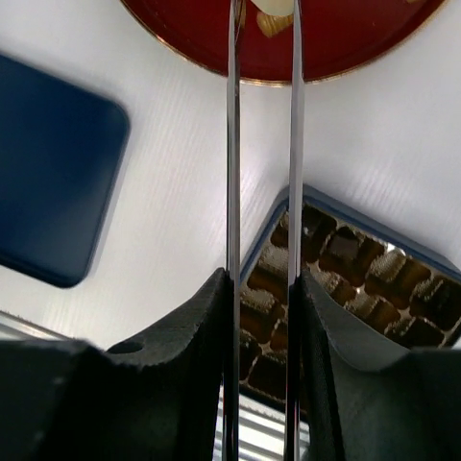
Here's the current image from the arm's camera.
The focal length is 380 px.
1. In photo terms, if a rope tied to the plate at (347, 33) is pulled rightwards, does the plate at (347, 33) move toward the centre or away from the centre?
away from the centre
2. Suppose a fan blew on the brown gridded tray at (401, 297) from the side that faces the centre of the picture. Which way would it get pushed, right or left?
right
